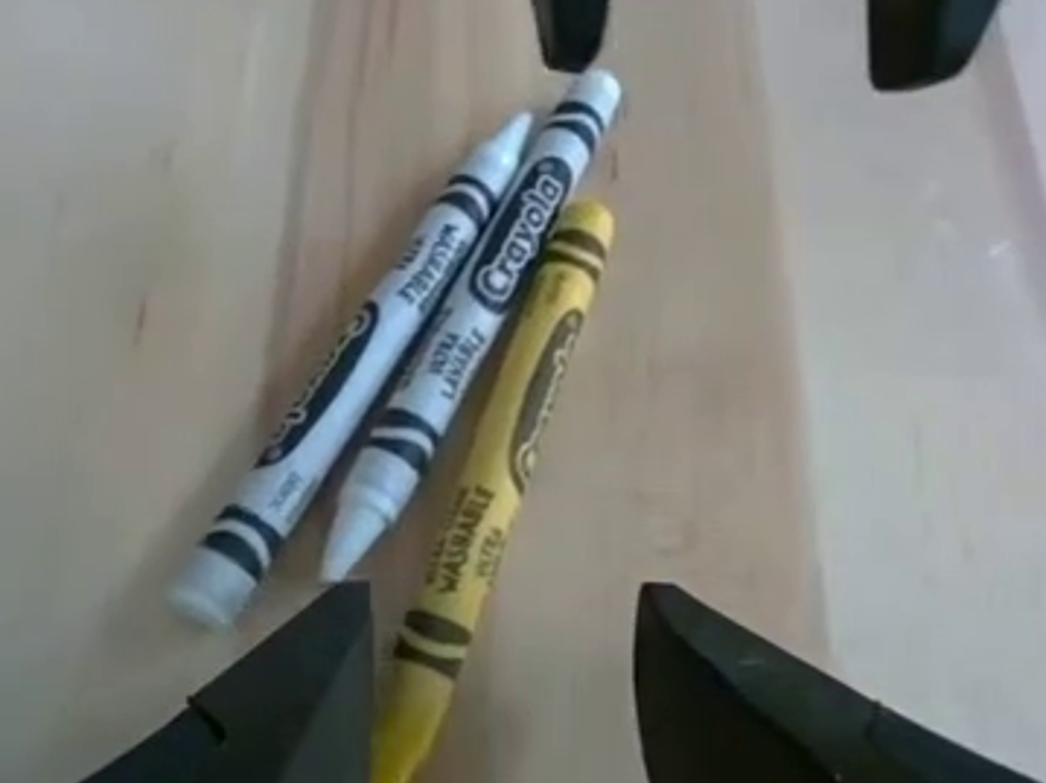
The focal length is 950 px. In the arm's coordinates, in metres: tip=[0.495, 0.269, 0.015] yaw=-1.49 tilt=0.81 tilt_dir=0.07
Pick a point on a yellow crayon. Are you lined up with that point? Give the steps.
Yellow crayon: at (485, 513)
Spot straight below the gripper: (518, 661)
Offset right in the picture ≈ -0.004 m
Offset up in the picture ≈ 0.018 m
Picture right, in the arm's axes = (cos(yaw), sin(yaw)) = (cos(-1.49), sin(-1.49)) = (0.081, -0.997)
Picture up, in the arm's axes = (-sin(yaw), cos(yaw)) = (0.997, 0.081)
Move = offset right × picture right + offset up × picture up = -0.004 × (0.081, -0.997) + 0.018 × (0.997, 0.081) = (0.018, 0.005) m
New position = tip + move = (0.495, 0.269) + (0.018, 0.005) = (0.513, 0.274) m
Distance to move = √(0.018² + 0.005²) = 0.019 m
Lined up (within 0.02 m)? 0.019 < 0.02, so yes
